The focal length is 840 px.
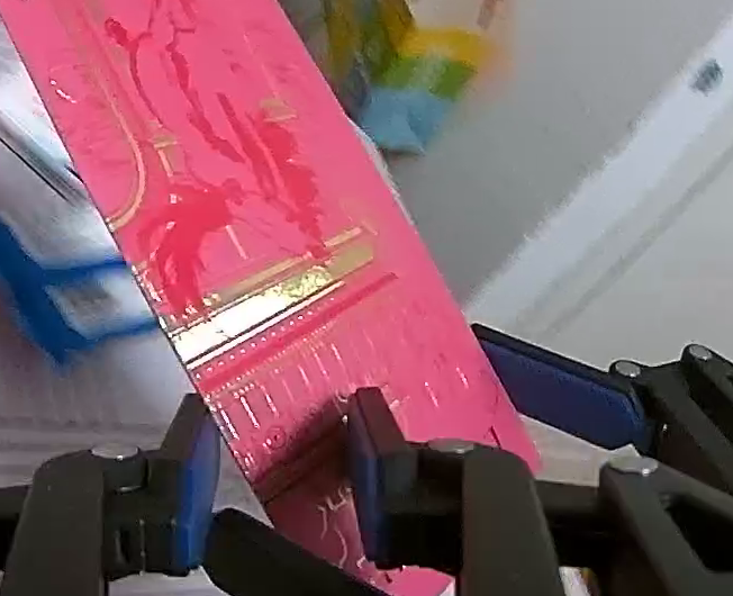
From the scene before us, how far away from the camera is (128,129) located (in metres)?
0.169

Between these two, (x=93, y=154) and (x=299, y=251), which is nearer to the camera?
(x=93, y=154)

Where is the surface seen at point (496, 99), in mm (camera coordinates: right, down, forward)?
(148, -220, 921)

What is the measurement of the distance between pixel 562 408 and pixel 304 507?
85mm

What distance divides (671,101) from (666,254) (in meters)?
0.246

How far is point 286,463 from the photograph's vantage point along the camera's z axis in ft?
0.541

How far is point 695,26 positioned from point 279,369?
0.708 meters

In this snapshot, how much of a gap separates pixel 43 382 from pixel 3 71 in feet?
0.666

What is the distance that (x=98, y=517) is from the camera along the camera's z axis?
0.279ft

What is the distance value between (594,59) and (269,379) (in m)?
0.751

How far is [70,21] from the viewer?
0.170 metres

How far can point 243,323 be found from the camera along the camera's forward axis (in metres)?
0.169

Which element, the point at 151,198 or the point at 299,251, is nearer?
the point at 151,198

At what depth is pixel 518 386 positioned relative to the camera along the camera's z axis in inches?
8.77

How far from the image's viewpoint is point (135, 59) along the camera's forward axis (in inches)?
7.01

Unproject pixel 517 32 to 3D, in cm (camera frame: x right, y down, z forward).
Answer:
(17.5, -29.6, 90.7)

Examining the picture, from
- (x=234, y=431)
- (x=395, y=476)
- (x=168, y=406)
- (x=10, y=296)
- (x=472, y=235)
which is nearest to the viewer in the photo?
(x=395, y=476)

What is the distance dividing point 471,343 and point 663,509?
119 millimetres

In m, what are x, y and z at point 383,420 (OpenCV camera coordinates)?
(0.003, 0.021, 0.143)

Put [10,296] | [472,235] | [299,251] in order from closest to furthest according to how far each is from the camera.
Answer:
[299,251]
[10,296]
[472,235]

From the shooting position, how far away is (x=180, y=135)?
6.98 inches

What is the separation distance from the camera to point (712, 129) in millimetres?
811
